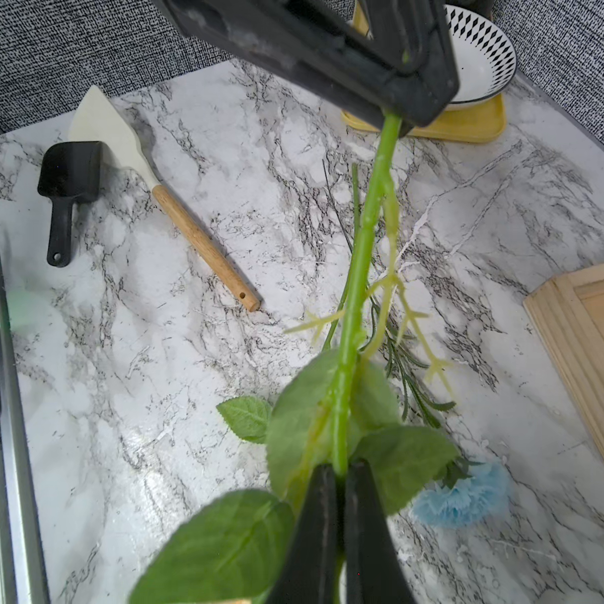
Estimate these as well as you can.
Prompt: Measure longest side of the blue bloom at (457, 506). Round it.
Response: About 7 cm.

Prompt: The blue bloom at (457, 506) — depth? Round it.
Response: About 23 cm.

